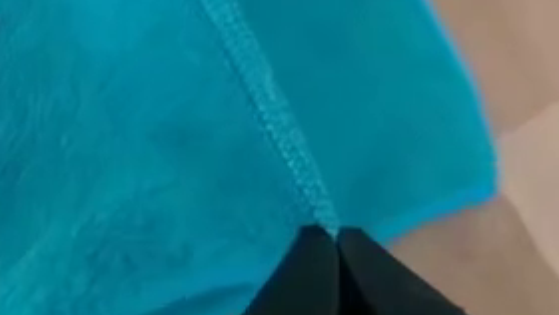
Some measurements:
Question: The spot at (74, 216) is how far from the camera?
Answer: 16.4 centimeters.

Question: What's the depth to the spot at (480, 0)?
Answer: Approximately 18.3 centimeters.

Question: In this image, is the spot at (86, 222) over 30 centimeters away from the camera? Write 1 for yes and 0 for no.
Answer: 0

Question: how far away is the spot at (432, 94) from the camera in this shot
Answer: I'd estimate 17.5 centimeters.

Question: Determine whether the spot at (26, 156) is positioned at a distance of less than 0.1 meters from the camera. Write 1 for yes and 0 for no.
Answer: 0

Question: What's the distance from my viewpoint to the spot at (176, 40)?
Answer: Roughly 17.1 centimeters from the viewpoint.

